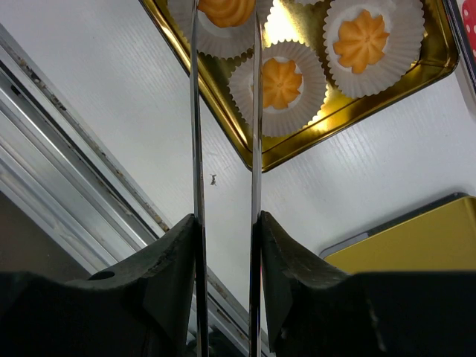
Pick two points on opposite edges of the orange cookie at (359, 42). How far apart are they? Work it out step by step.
True size ≈ 3.8 cm
Endpoints: (340, 54), (384, 29)
Size in the image = sqrt((384 - 340)^2 + (54 - 29)^2) = 51 px
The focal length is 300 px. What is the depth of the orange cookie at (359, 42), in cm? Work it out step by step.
Distance = focal length * true size / size in the image = 300 * 3.8 / 51 = 22.4 cm
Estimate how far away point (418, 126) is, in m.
0.271
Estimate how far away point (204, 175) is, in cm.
30.2
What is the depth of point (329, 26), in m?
0.224
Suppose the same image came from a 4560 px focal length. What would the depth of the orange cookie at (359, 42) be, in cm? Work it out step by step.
Distance = focal length * true size / size in the image = 4560 * 3.8 / 51 = 339.8 cm
